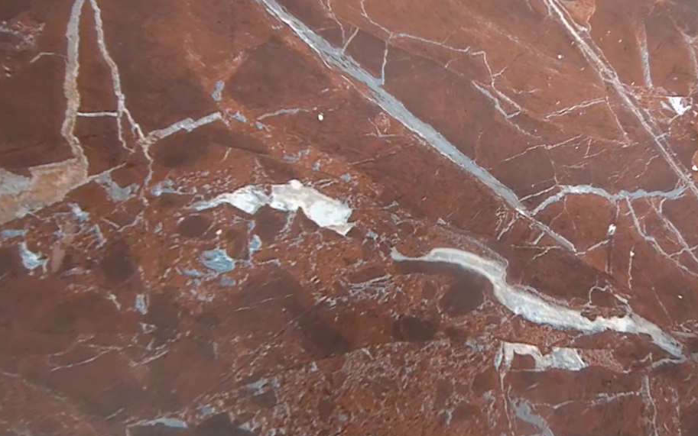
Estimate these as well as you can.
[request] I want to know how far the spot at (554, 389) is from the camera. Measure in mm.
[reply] Around 187 mm.
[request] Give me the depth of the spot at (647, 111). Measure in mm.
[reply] Around 225 mm.
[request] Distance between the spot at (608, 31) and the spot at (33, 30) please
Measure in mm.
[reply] Around 247 mm.
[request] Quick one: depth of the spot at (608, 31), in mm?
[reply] Around 239 mm.
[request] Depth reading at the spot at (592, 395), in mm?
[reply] Around 186 mm.
